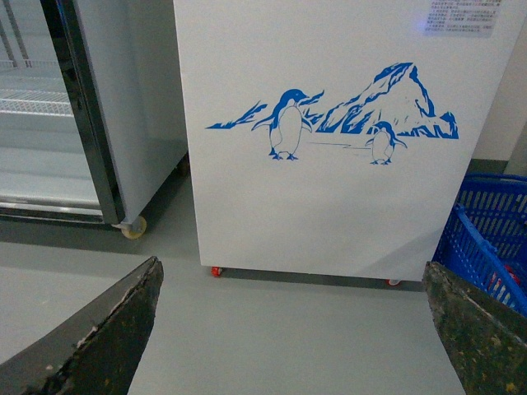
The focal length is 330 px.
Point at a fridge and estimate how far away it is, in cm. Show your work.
Position in the image: (335, 114)
Edges: (188, 140), (477, 140)
Span in the image = 477 - 188 = 289 px
Actual span: about 49.8 cm
Depth = focal length * actual span / span in the image = 330 * 49.8 / 289 = 56.9 cm
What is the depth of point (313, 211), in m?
0.64
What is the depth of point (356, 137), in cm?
56.4
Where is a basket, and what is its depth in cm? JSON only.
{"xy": [482, 246], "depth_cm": 61.5}
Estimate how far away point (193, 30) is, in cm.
50.9
